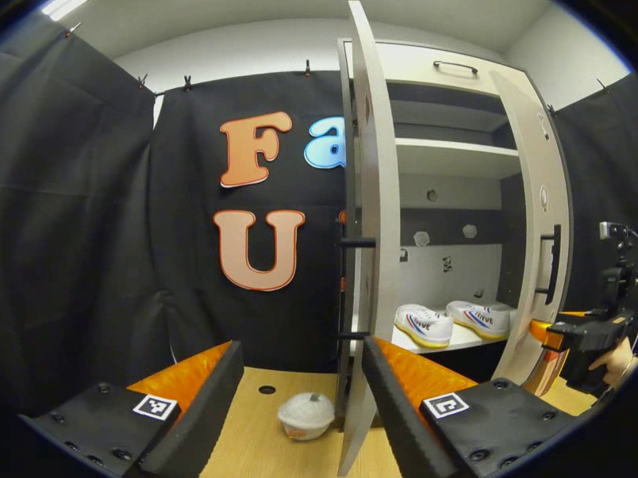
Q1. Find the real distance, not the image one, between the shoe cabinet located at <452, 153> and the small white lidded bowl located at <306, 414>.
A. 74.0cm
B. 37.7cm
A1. A

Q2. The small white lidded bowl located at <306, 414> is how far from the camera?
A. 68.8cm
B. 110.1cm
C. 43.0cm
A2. C

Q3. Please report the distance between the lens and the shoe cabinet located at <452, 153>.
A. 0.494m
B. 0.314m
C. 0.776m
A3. A

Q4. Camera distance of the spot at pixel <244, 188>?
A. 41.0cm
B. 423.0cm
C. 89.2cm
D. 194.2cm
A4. C

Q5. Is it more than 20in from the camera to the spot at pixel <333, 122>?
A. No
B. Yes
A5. B

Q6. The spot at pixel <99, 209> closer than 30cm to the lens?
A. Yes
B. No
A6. B

